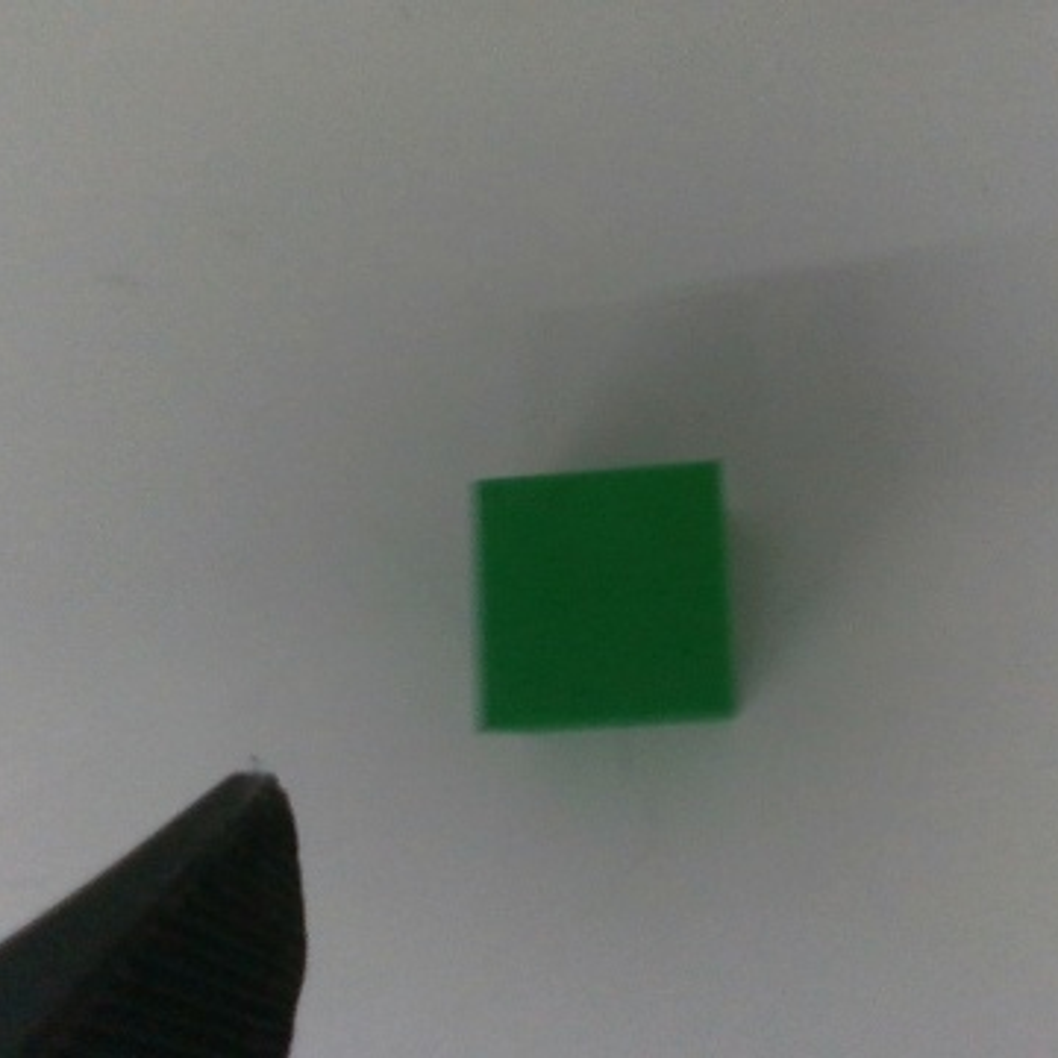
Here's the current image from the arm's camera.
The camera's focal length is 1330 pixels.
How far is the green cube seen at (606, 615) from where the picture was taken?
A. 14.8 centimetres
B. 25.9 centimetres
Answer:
B
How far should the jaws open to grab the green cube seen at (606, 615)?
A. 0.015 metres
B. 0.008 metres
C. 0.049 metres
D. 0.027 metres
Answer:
C
